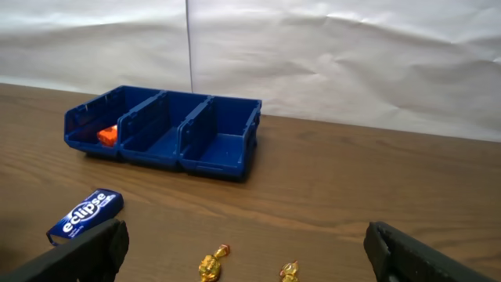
Operator: Where does the blue tray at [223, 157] sit laterally compared with the fingertips?
a) left: 5.0 cm b) right: 5.0 cm
Robot: a
Operator: For alignment with the blue pack, what lateral step should the arm take?
a) left: 18.8 cm b) right: 18.8 cm
Robot: a
Operator: how far ahead of the gripper tips is the blue tray along its axis
a) 19.3 cm b) 30.3 cm
Robot: b
